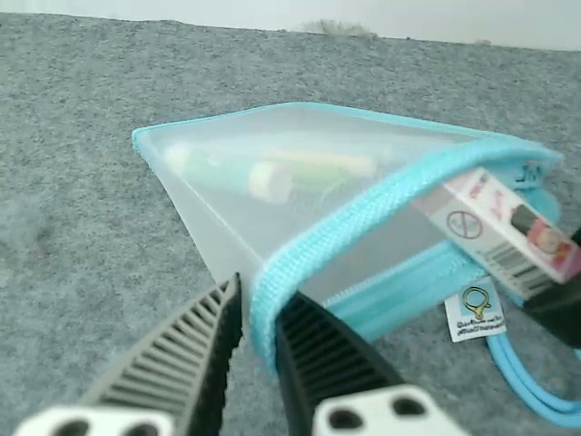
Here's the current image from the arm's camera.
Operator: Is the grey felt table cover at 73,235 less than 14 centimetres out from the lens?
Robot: no
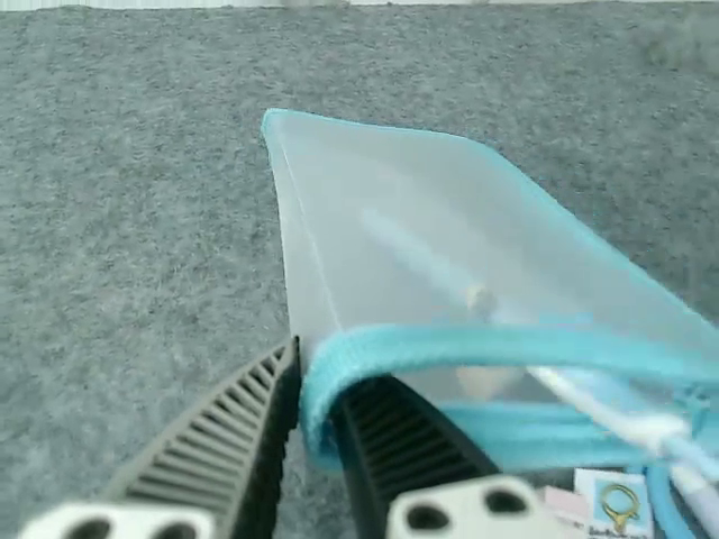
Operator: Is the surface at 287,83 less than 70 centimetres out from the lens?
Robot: yes
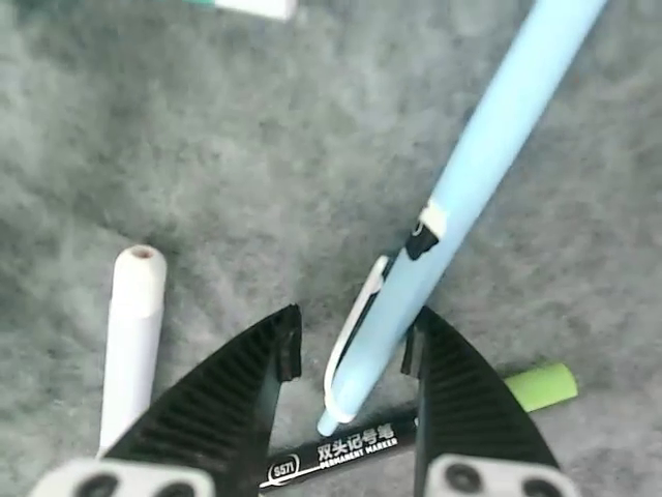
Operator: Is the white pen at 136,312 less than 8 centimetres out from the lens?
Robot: no
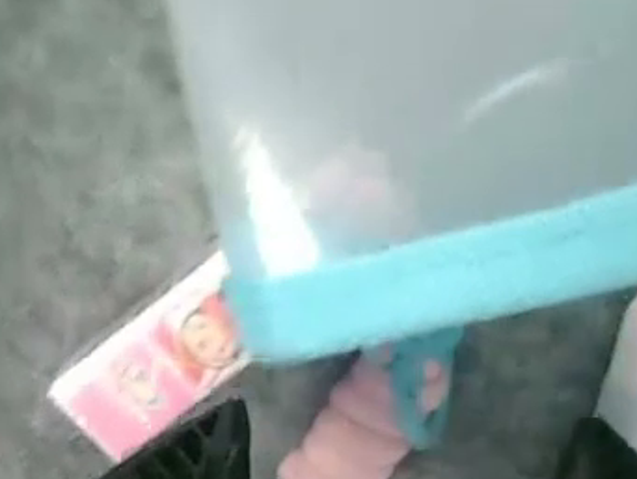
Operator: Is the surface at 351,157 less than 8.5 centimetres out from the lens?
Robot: no
